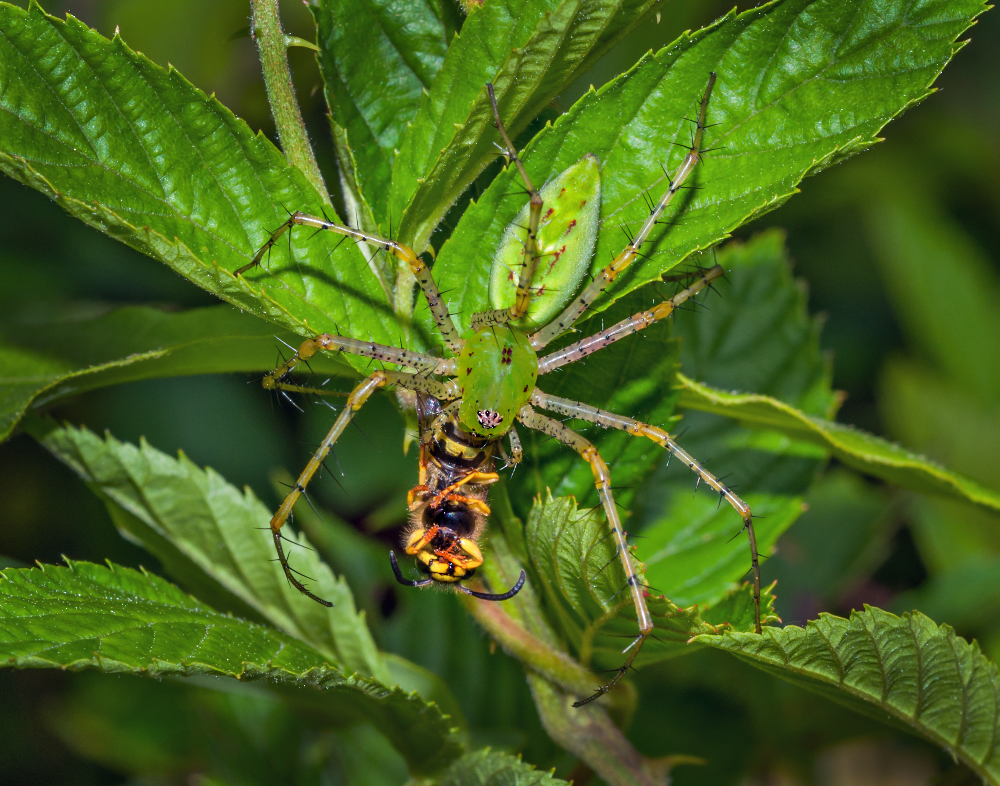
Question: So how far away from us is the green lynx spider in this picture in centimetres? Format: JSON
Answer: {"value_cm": 10.3}

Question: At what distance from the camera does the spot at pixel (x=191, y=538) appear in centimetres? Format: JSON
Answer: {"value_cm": 10.1}

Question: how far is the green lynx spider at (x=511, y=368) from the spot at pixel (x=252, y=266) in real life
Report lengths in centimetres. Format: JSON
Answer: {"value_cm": 2.5}

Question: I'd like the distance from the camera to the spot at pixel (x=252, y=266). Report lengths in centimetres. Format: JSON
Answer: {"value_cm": 8.7}

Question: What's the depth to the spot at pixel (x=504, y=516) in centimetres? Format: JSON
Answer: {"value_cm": 9.5}

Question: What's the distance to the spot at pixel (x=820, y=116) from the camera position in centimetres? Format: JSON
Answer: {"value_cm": 8.6}

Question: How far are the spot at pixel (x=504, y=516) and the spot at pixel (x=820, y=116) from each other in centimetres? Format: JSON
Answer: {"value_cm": 3.5}

